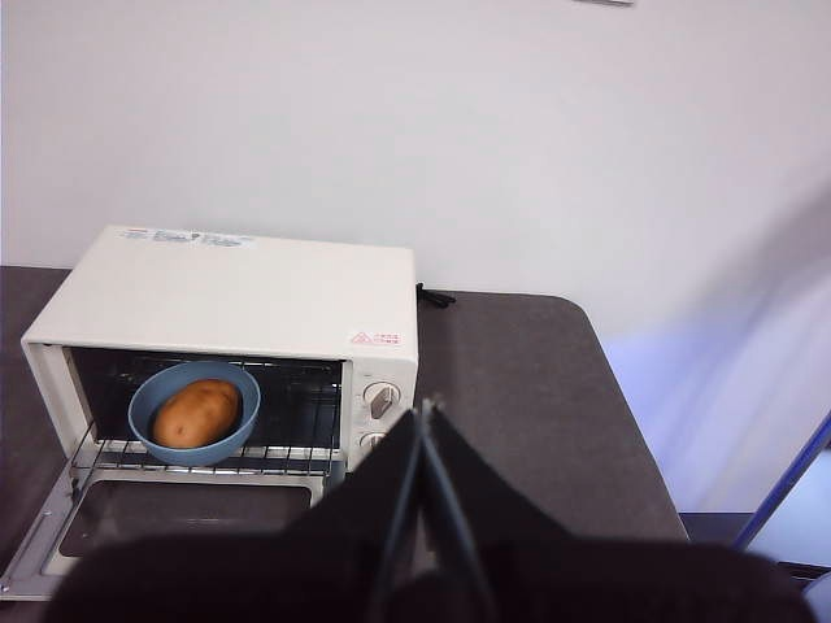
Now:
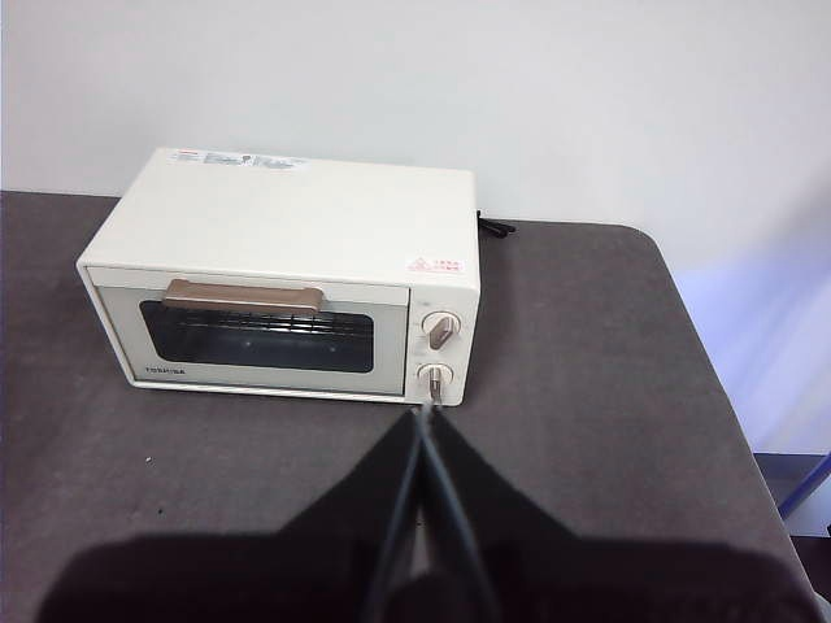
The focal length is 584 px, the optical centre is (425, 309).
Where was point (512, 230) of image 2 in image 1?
[452, 301]
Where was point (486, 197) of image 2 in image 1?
[426, 270]
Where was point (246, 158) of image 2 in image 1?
[194, 236]
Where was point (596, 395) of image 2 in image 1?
[532, 459]
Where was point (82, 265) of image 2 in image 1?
[27, 341]
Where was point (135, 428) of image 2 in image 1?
[71, 505]
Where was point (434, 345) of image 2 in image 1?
[375, 415]
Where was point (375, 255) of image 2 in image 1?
[319, 329]
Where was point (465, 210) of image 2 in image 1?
[405, 285]
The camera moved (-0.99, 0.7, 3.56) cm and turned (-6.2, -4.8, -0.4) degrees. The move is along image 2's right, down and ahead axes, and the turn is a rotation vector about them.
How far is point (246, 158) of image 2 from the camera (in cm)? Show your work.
Same point in image 1: (194, 236)
Lens distortion: small
Corrected for the turn = (194, 236) rotated by (6.2, 4.8, 0.4) degrees = (246, 172)
Shift in y = 172 − 158 = 14 px
Pixels from centre = 172 − 309 = -137 px
Depth = (focal length × move down − pixels from centre × move ahead) ÷ shift = (584 × 0.7 − (-137) × 3.56) ÷ 14 = (408.8 − (-487.72)) ÷ 14 = 896.52 ÷ 14 = 64.0 cm
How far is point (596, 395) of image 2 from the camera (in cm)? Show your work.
Same point in image 1: (532, 459)
Lens distortion: small
Corrected for the turn = (532, 459) rotated by (6.2, 4.8, 0.4) degrees = (580, 396)
Shift in x = 580 − 596 = -16 px
Pixels from centre = 580 − 425 = 155 px
Depth = (focal length × move right − pixels from centre × move ahead) ÷ shift = (584 × (-0.99) − 155 × 3.56) ÷ (-16) = (-578.16 − 551.8) ÷ (-16) = -1129.96 ÷ (-16) = 70.6 cm
